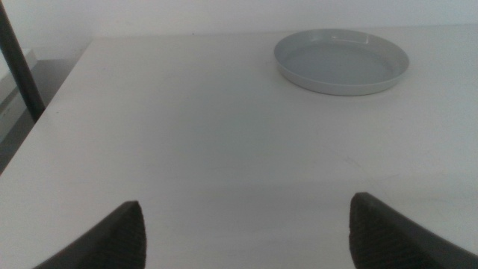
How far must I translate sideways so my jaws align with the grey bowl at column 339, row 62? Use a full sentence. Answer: The lateral shift required before the jaws line up with the grey bowl at column 339, row 62 is 14.4 cm right.
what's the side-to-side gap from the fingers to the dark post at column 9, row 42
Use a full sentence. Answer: The side-to-side move that centers the gripper on the dark post at column 9, row 42 is 24.5 cm left.
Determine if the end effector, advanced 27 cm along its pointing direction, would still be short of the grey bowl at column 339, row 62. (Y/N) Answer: Y
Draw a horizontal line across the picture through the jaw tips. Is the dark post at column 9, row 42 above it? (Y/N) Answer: Y.
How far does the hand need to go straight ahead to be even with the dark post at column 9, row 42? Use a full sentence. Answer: The approach-axis offset between the TCP and the dark post at column 9, row 42 is 26.8 cm.
